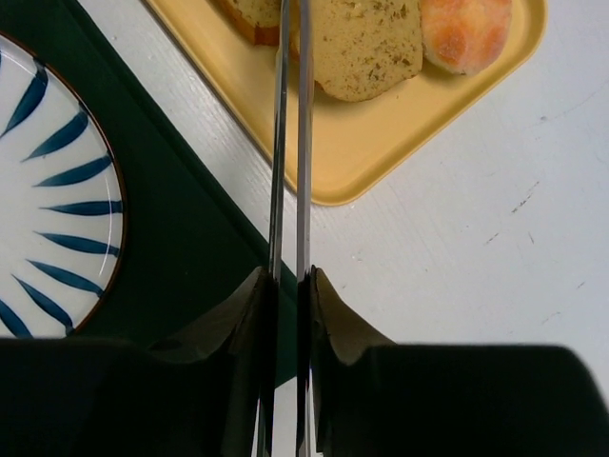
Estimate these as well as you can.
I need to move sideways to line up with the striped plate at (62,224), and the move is 136 mm left.
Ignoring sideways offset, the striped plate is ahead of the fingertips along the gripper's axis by 59 mm.
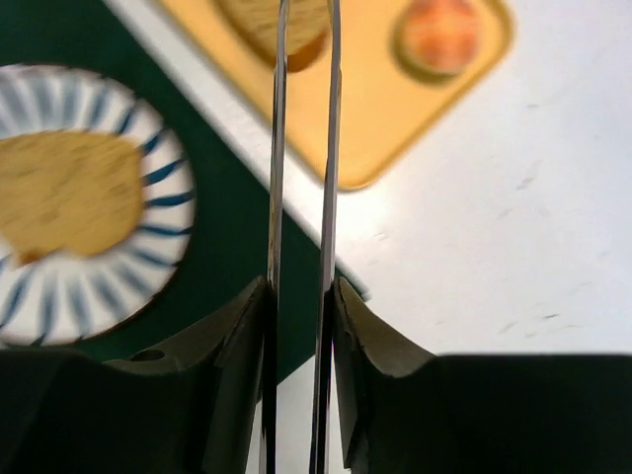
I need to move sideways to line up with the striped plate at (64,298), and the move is 185 mm left.
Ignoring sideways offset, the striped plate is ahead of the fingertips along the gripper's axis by 67 mm.
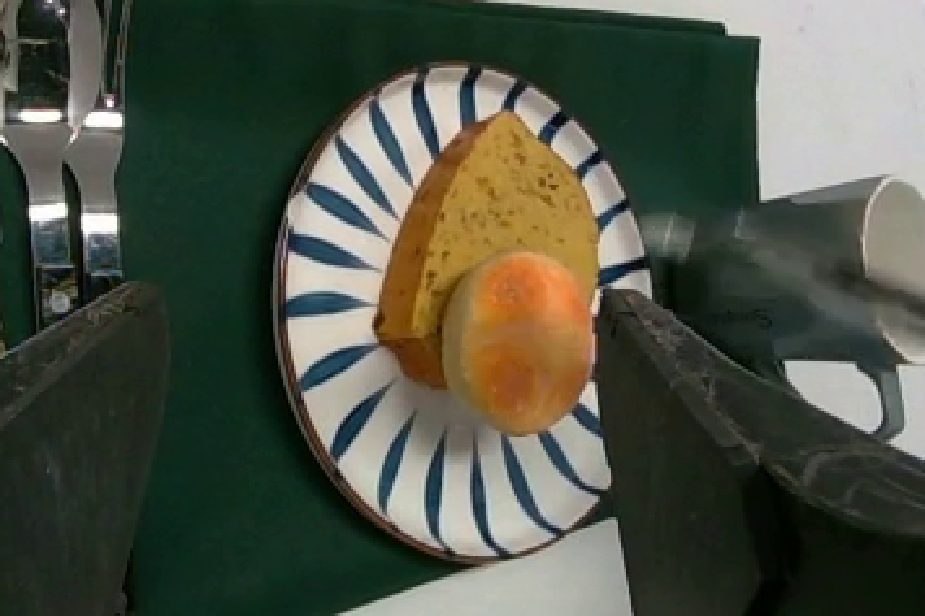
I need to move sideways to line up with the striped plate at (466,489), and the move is 26 mm right.
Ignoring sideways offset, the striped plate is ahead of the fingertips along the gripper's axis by 85 mm.
